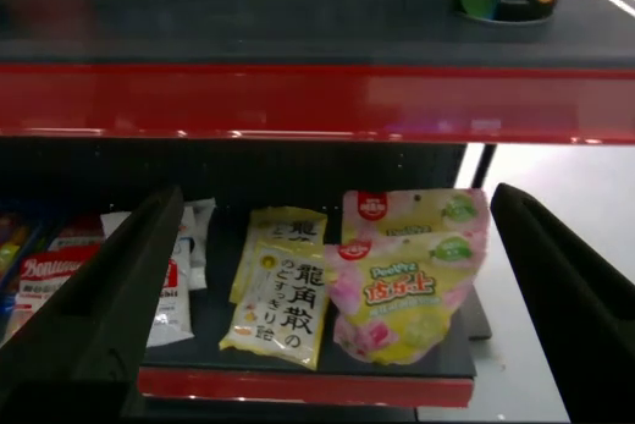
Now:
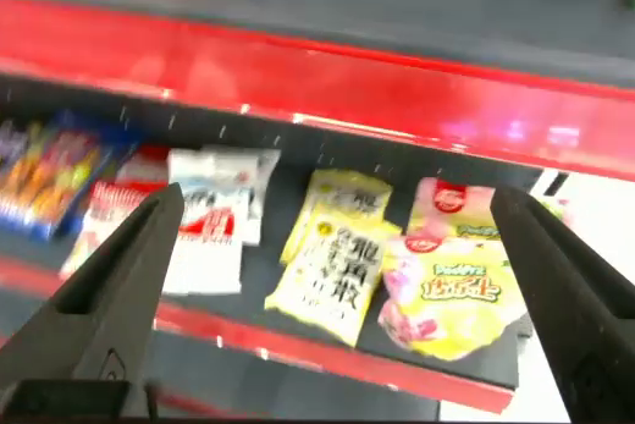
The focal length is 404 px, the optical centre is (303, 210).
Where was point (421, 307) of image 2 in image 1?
[369, 313]
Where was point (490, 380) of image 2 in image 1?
[449, 375]
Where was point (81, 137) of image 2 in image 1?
[4, 218]
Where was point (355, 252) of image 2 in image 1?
[301, 279]
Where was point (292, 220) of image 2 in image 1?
[235, 262]
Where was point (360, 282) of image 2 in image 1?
[311, 307]
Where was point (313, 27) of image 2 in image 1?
[202, 54]
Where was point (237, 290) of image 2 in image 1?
[190, 336]
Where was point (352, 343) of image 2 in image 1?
[313, 368]
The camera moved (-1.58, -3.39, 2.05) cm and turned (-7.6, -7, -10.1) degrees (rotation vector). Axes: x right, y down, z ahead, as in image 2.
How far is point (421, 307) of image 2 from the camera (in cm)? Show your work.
In image 1: (369, 313)
Lens distortion: small
Without the rotation = (369, 313) rotated by (7.6, 7, 10.1) degrees = (404, 274)
Shift in y = 274 - 307 = -33 px
Pixels from centre = 274 - 210 = 64 px
Depth = (focal length · move down - pixels from centre · move ahead) / shift = (404 · (-3.39) - 64 · 2.05) / (-33) = (-1369.56 - 131.2) / (-33) = -1500.76 / (-33) = 45.5 cm
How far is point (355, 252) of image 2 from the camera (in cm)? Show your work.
In image 1: (301, 279)
Lens distortion: small
Without the rotation = (301, 279) rotated by (7.6, 7, 10.1) degrees = (343, 228)
Shift in y = 228 - 252 = -24 px
Pixels from centre = 228 - 210 = 18 px
Depth = (focal length · move down - pixels from centre · move ahead) / shift = (404 · (-3.39) - 18 · 2.05) / (-24) = (-1369.56 - 36.9) / (-24) = -1406.46 / (-24) = 58.6 cm
